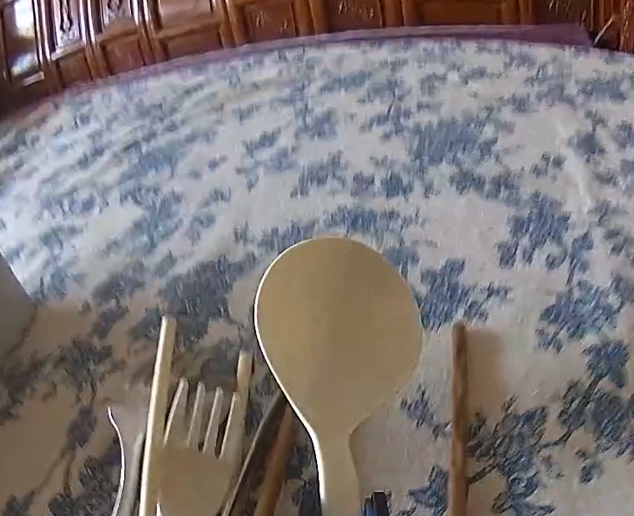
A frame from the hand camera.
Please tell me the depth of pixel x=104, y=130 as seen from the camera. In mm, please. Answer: Looks like 533 mm.
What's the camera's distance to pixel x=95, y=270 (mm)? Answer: The depth is 292 mm.
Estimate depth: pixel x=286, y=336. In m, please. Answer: It's 0.151 m away.
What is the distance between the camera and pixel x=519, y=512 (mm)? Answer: I'd say 131 mm.
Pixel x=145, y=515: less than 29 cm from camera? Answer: yes
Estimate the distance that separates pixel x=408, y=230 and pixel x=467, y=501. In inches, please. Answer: Approximately 5.8 in.
